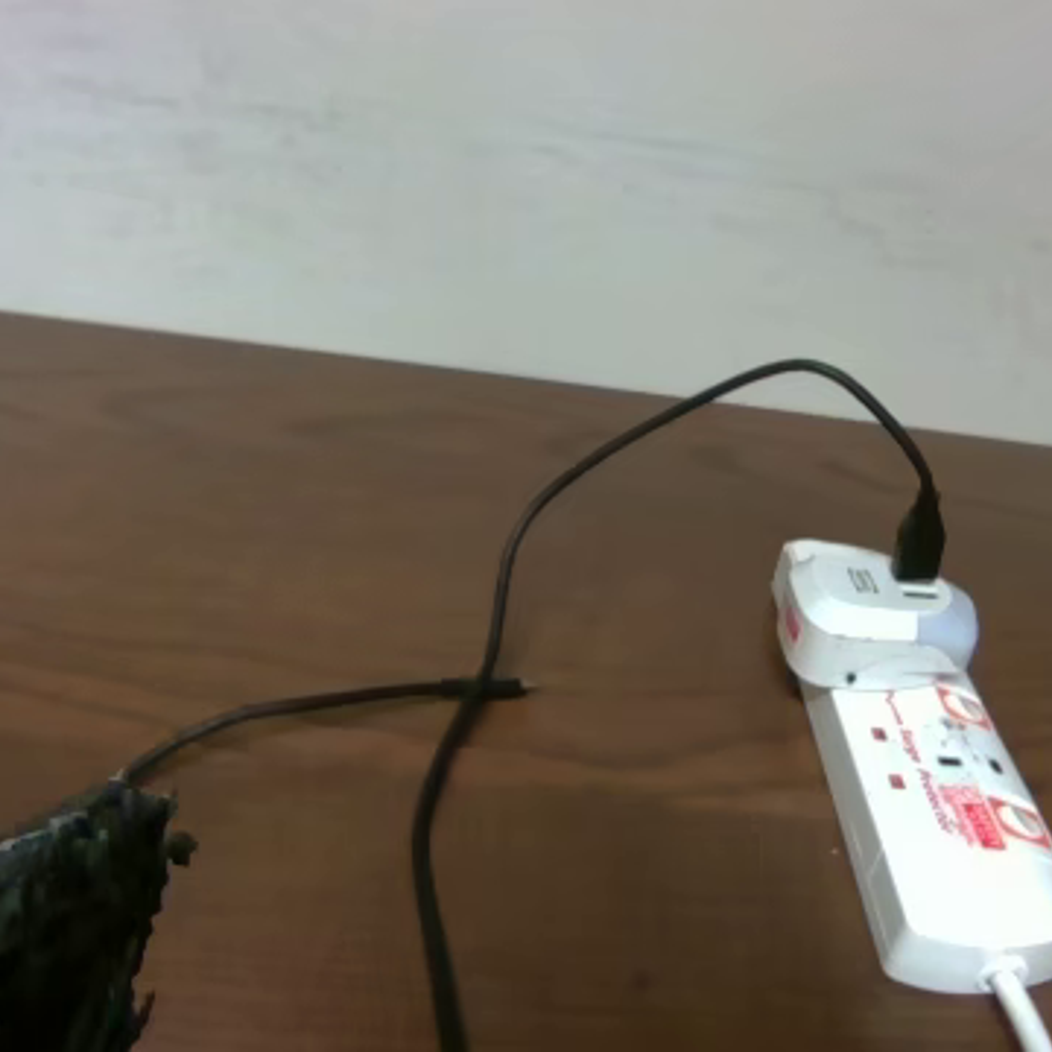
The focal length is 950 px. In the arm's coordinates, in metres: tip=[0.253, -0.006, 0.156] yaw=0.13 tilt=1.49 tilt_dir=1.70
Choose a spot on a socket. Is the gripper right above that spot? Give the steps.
Socket: at (930, 787)
Where the gripper would land: below the image
Offset right in the image ~ 0.114 m
Offset up in the image ~ 0.158 m
Image right, in the arm's axes = (cos(yaw), sin(yaw)) = (cos(0.13), sin(0.13)) = (0.992, 0.130)
Image up, in the arm's axes = (-sin(yaw), cos(yaw)) = (-0.130, 0.992)
Move = offset right * image right + offset up * image up = 0.114 * (0.992, 0.130) + 0.158 * (-0.130, 0.992) = (0.093, 0.172) m
Target = tip + move = (0.253, -0.006) + (0.093, 0.172) = (0.346, 0.166) m
Distance to move = sqrt(0.093**2 + 0.172**2) = 0.196 m
Lined up (within 0.02 m)? 0.196 >= 0.02, so no
